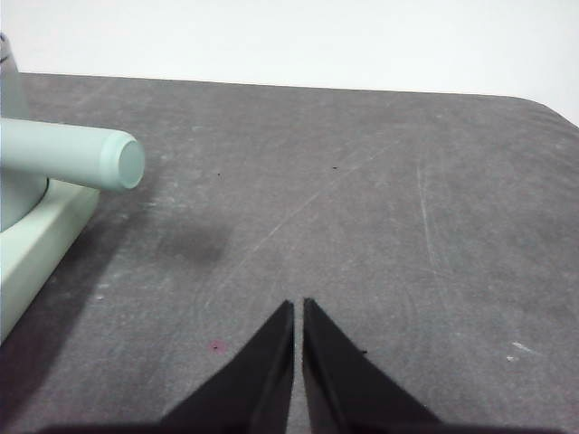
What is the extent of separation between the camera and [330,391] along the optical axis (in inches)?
3.02

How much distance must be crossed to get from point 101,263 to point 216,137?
239mm

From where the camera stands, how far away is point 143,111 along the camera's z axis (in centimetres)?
55.2

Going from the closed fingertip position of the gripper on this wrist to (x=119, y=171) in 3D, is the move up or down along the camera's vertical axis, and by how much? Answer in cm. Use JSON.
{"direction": "up", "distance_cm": 5.1}

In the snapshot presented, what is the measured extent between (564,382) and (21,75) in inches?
31.17

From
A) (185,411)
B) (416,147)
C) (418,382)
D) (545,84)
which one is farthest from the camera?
(545,84)

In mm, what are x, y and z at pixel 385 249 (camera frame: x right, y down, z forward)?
(74, 28, 337)

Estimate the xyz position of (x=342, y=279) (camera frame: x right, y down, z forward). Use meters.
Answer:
(0.034, 0.048, 0.303)

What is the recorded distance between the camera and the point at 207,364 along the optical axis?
23.7 centimetres

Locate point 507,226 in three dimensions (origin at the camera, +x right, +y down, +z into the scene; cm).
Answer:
(19.2, 1.0, 37.5)

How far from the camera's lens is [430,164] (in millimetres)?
473

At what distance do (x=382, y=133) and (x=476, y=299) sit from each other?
0.301 metres

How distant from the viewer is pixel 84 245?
1.036 ft

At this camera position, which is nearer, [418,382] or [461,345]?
[418,382]

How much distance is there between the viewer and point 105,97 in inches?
23.06

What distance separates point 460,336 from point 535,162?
1.062ft

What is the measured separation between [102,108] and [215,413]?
1.863 feet

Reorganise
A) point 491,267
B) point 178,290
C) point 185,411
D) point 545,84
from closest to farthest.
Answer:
point 185,411 → point 178,290 → point 491,267 → point 545,84

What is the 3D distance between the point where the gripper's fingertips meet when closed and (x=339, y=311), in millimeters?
161

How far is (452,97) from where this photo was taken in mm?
691

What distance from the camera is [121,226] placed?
33.9cm

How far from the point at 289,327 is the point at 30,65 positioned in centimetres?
75.9

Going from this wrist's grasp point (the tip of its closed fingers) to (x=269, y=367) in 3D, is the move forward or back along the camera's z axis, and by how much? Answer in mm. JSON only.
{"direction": "back", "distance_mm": 40}

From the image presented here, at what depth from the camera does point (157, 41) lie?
0.650m

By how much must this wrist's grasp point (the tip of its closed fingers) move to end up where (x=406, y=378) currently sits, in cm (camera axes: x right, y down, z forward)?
(6.3, 6.5, 11.5)

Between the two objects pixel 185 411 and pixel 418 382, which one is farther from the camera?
pixel 418 382

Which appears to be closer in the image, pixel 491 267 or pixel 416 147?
pixel 491 267
